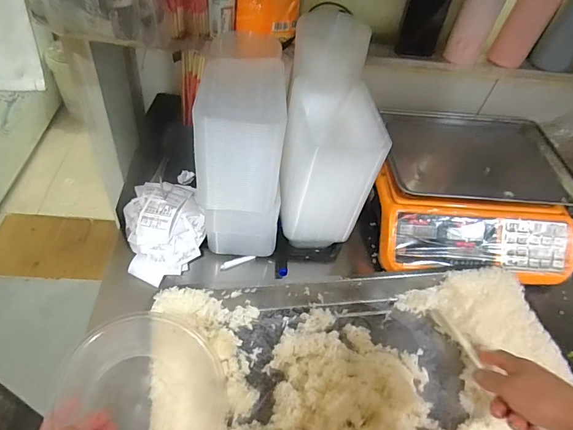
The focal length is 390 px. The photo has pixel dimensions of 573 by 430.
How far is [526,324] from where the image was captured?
61.3 cm

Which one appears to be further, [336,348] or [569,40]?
[569,40]

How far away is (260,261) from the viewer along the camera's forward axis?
0.69 meters

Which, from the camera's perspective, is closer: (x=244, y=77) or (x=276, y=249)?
(x=244, y=77)

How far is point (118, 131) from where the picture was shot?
812mm

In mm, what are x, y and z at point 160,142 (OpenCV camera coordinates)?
(-261, -149, 782)

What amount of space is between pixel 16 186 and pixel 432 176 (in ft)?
6.76

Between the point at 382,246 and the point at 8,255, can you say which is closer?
the point at 382,246

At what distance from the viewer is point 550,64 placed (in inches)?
30.72

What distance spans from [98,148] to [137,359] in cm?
58.8

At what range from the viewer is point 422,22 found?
0.73 meters

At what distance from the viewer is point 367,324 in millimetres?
630

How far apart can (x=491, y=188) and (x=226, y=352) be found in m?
0.71

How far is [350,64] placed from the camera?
2.088 ft

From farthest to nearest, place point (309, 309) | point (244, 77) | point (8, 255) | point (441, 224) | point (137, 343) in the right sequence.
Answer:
point (8, 255), point (441, 224), point (309, 309), point (244, 77), point (137, 343)

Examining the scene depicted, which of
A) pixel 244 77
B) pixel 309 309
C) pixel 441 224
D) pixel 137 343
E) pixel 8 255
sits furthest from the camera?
pixel 8 255

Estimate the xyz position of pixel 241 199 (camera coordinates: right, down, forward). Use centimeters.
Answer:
(-6.7, -2.3, 56.4)

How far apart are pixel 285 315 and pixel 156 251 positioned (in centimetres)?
23.5

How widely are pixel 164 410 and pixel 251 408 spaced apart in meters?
0.12

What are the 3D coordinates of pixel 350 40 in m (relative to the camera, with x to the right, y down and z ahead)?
(0.101, -0.280, 0.628)

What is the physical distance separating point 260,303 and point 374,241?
26.5cm

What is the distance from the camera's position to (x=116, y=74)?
2.311 feet

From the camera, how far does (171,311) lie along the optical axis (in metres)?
0.54
